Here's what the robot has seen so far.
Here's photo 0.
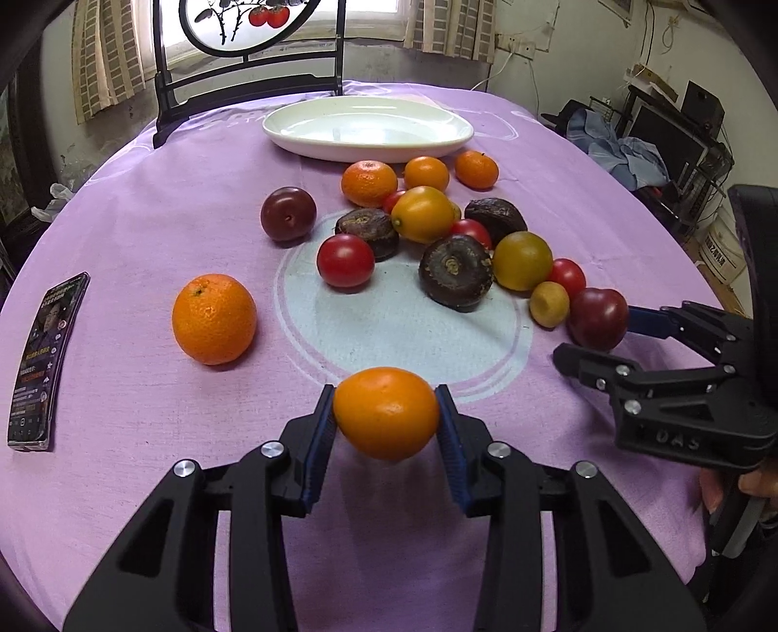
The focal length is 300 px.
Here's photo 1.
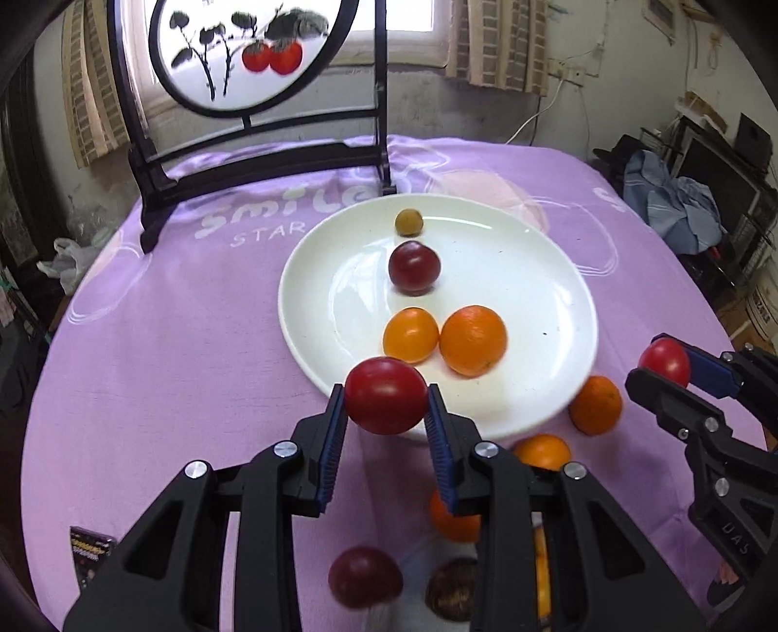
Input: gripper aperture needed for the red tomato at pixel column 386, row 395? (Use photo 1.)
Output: Approximately 0.031 m.
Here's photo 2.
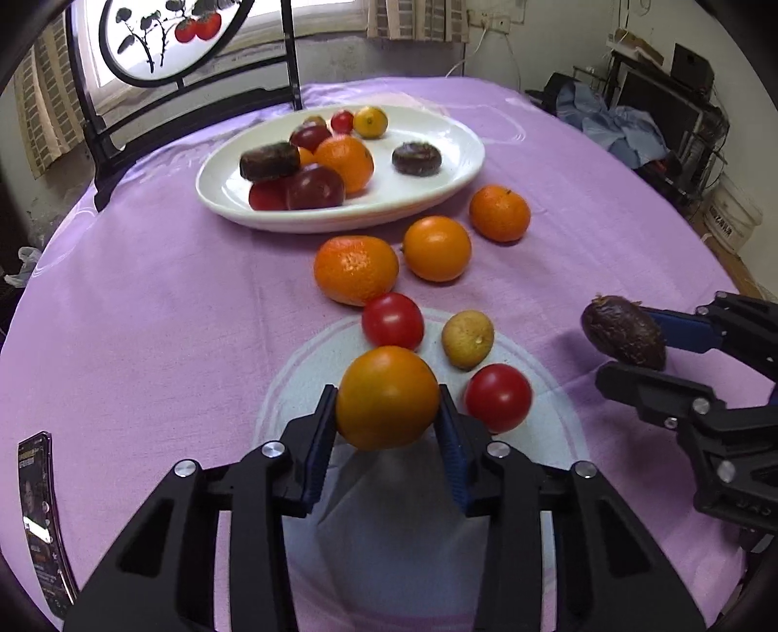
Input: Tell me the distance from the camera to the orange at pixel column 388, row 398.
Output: Its depth is about 0.094 m.
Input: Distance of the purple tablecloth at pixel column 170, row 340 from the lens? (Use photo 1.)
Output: Roughly 0.219 m from the viewpoint.
